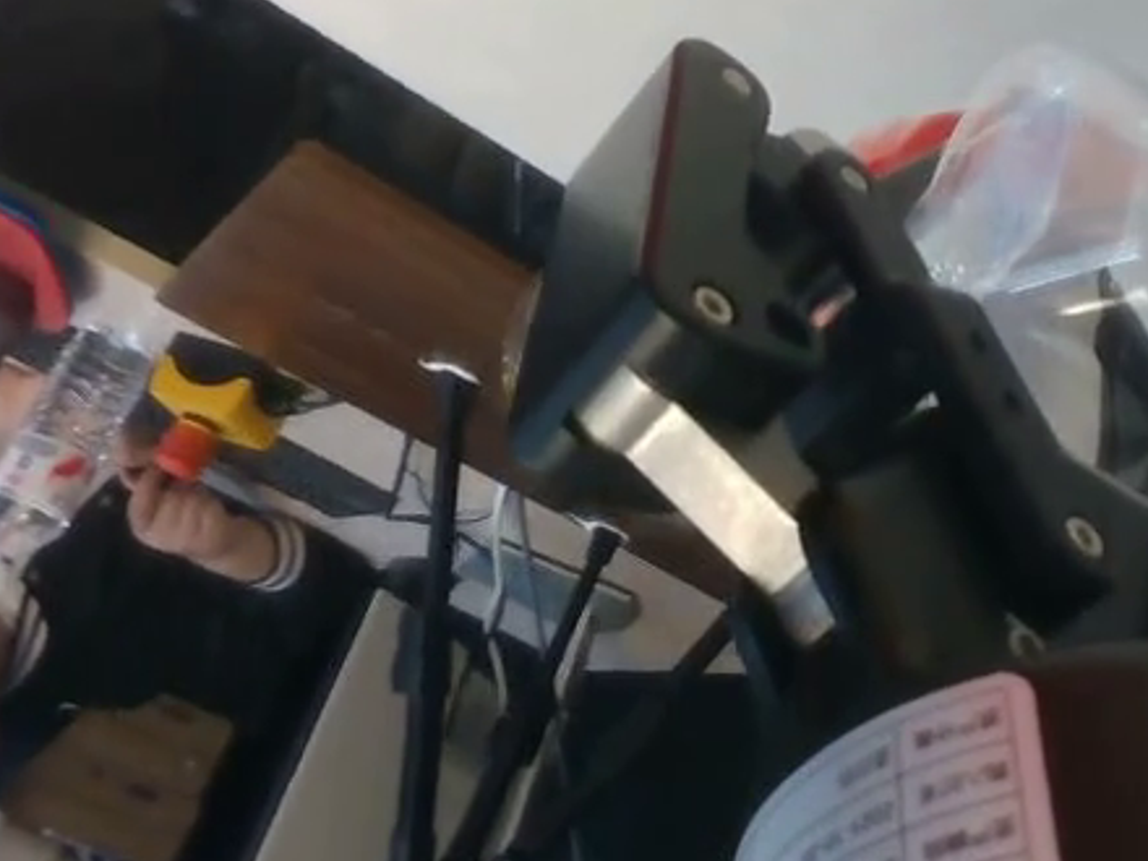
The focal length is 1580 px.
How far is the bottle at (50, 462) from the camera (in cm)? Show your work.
Physical size: about 7.2 cm
Edges: (14, 441), (93, 488)
Size in the image = sqrt((93 - 14)^2 + (488 - 441)^2) = 92 px
Distance from the camera = focal length * physical size / size in the image = 1580 * 7.2 / 92 = 123.7 cm
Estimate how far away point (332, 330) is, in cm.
105.4
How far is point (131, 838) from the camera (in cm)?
322.7
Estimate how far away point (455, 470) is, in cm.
105.3
